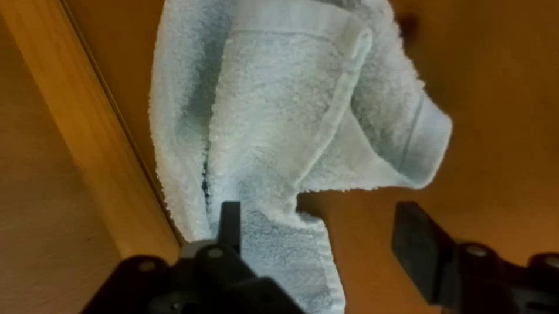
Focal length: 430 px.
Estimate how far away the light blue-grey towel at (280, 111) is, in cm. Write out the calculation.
Physical span ≈ 12.5 cm
Opposite edges: (156, 36), (408, 188)
Apparent span = √((408 − 156)² + (188 − 36)²) = 294 px
Depth = focal length × physical span ÷ apparent span = 430 × 12.5 ÷ 294 = 18.3 cm
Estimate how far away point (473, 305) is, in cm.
9.2
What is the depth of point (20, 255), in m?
0.24
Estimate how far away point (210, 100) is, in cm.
19.8
